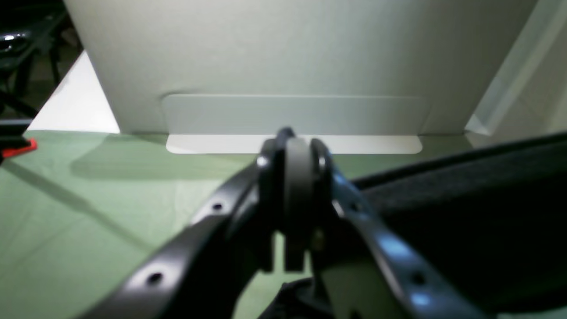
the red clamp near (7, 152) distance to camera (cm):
61.3
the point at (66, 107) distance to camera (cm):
74.2
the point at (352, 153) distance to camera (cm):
64.9
